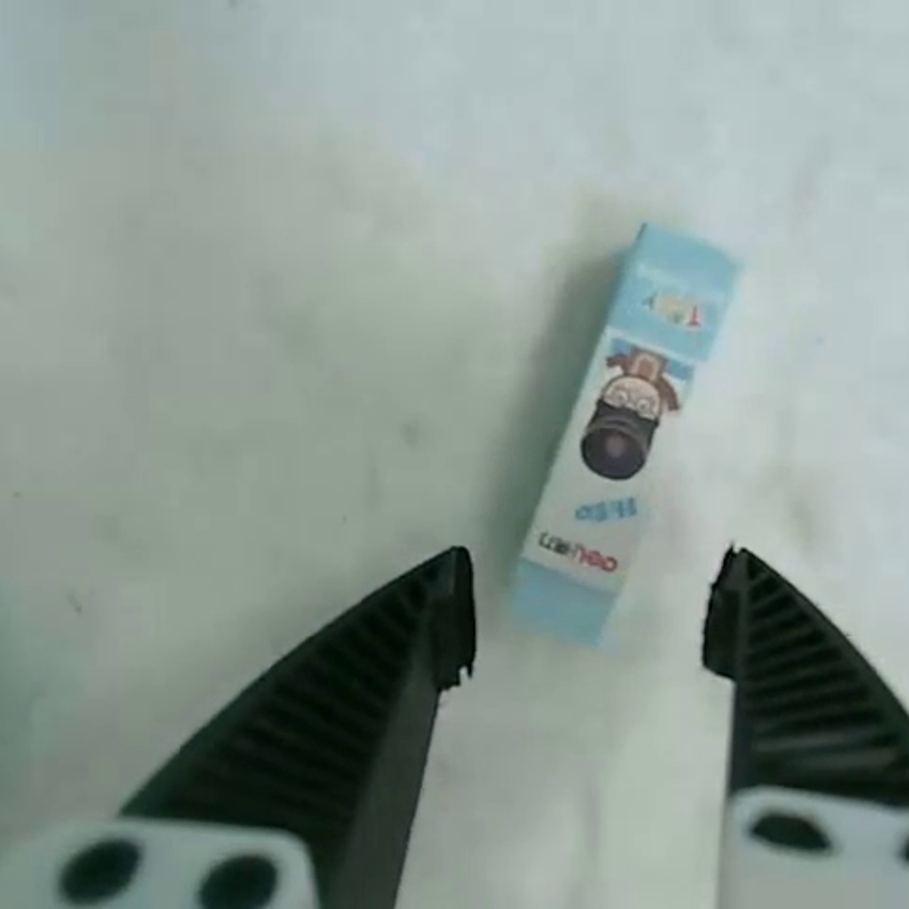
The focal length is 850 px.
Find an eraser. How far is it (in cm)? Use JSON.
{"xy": [675, 283], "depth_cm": 11.9}
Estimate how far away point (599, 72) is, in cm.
14.9
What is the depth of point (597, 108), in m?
0.149
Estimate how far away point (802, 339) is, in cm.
14.9
